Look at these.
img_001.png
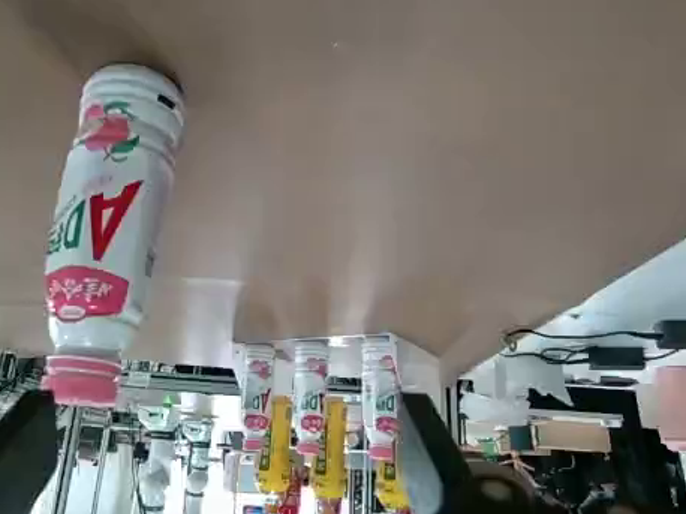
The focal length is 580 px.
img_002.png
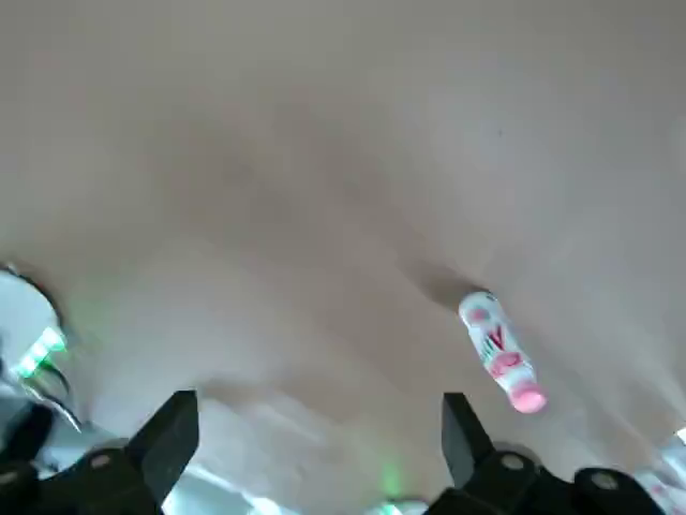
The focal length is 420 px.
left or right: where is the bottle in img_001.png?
left
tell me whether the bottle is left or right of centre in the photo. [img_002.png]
right
